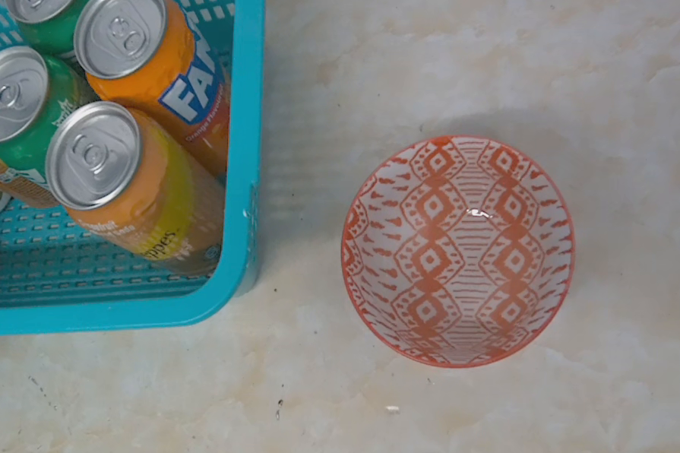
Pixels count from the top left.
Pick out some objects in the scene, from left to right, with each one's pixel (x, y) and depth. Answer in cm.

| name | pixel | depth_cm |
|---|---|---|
| yellow orange soda can | [115, 170] | 24.7 |
| orange patterned bowl | [457, 251] | 30.1 |

